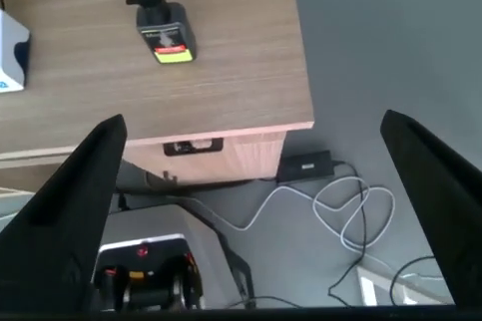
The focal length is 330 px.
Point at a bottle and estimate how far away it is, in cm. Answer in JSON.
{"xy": [164, 28], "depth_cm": 41.5}
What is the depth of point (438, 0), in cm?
129.6
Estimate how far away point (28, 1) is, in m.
0.565
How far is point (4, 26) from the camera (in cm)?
48.8
